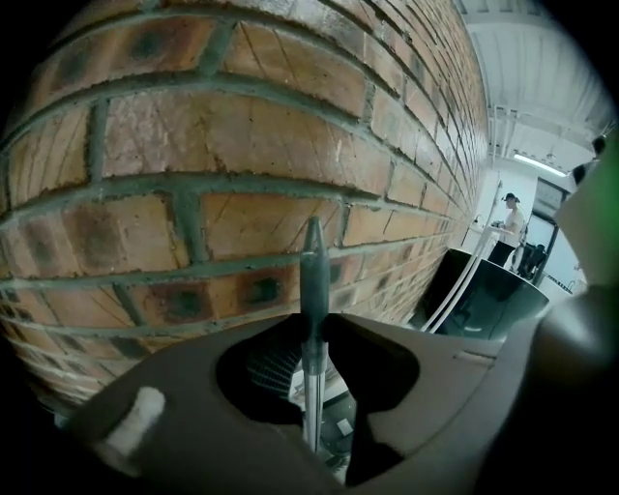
depth from camera for the spot at [213, 223]
(in centimeters) A rough figure will do. Tell me briefly. Answer: Roughly 8 cm from the viewpoint.
Could you estimate how far the spot at [196, 292] is from the camera in centimeters? A rough figure will do. Tell me briefly. Answer: About 9 cm.
How far into the scene is the spot at [311, 262], counting from the camera in centimeters? A rough figure will do. Tell me briefly. Answer: Around 9 cm.
Is the spot at [427, 177] nearer to the camera than the spot at [334, 239], or the other way round? Tell me briefly. Answer: The spot at [334, 239] is closer to the camera.
Judging from the image, how far is the spot at [311, 262] from the spot at [196, 292] in centimeters? A rough figure will do. Tell me briefly. Answer: They're about 9 cm apart.
What is the depth value of the spot at [210, 277] in centimeters? A rough figure will do. Tell me briefly. Answer: 9 cm.
